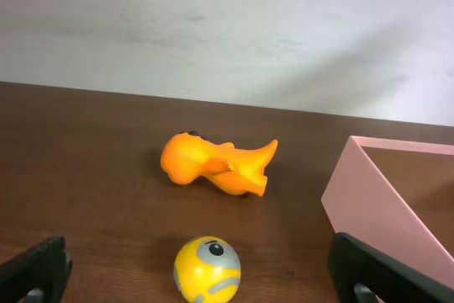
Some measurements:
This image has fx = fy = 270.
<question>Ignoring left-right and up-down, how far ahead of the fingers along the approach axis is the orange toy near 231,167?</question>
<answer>210 millimeters</answer>
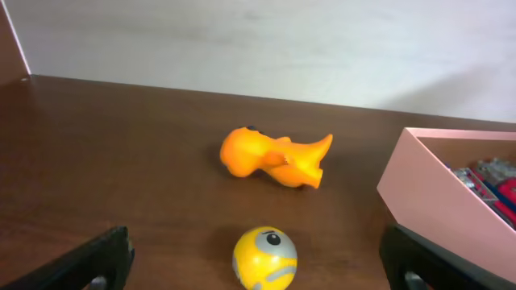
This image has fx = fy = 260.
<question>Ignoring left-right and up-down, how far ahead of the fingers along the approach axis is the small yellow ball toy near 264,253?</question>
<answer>81 millimeters</answer>
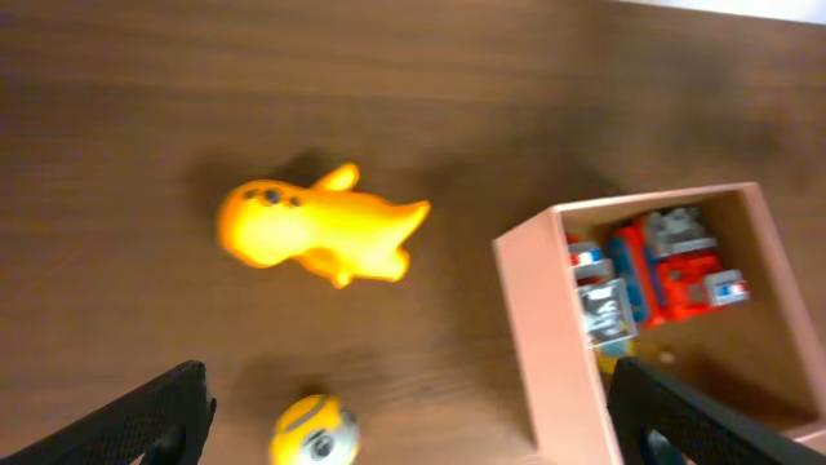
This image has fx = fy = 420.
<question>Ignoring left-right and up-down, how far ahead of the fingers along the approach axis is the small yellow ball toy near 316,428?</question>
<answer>117 millimeters</answer>
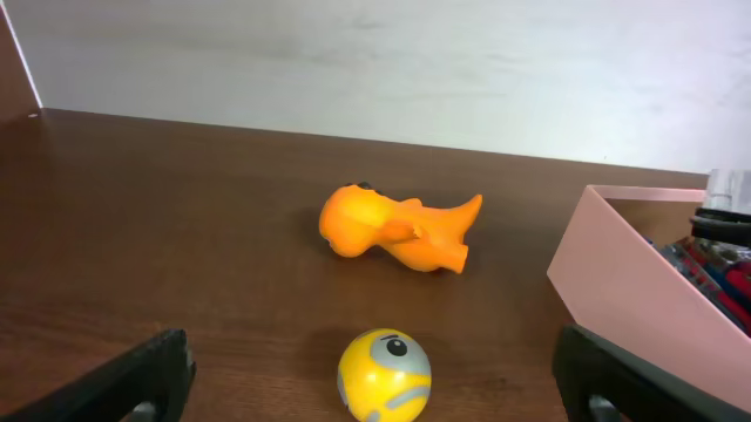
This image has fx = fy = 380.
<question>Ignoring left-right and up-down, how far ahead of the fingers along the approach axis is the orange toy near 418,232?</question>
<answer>212 millimeters</answer>
